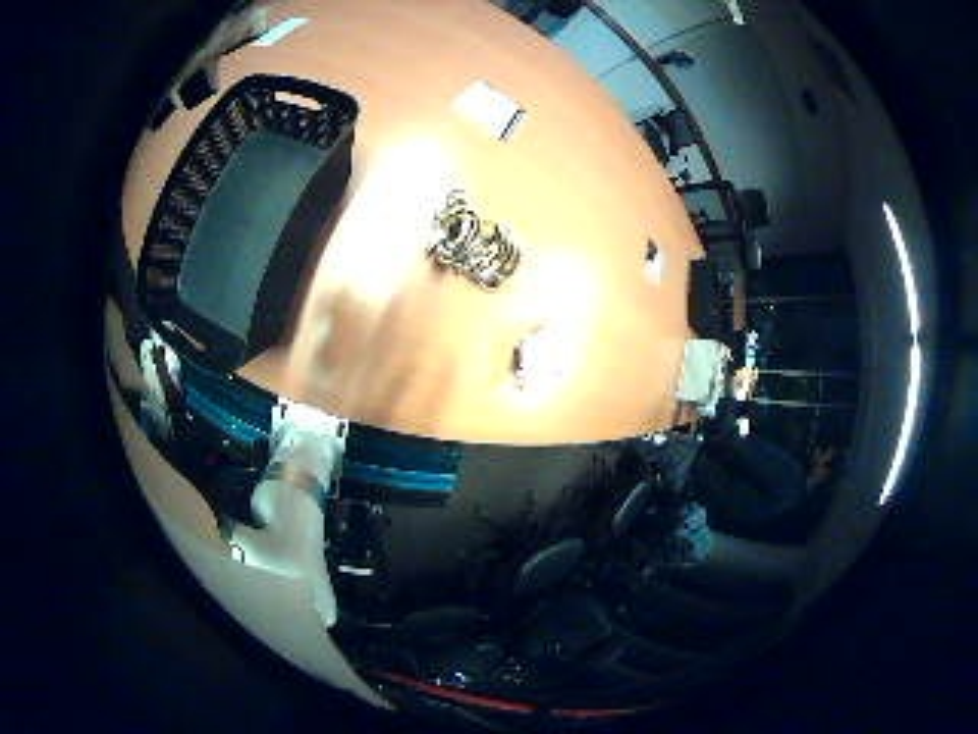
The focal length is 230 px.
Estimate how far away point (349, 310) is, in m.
0.305
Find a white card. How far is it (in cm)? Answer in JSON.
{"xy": [490, 111], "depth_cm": 43.7}
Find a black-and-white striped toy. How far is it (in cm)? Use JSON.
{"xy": [475, 240], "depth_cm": 34.2}
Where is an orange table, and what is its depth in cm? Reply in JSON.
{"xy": [368, 307], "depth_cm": 32.1}
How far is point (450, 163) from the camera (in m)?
0.391
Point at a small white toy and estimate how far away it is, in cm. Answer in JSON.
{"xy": [536, 362], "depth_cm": 41.5}
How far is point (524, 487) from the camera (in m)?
1.372
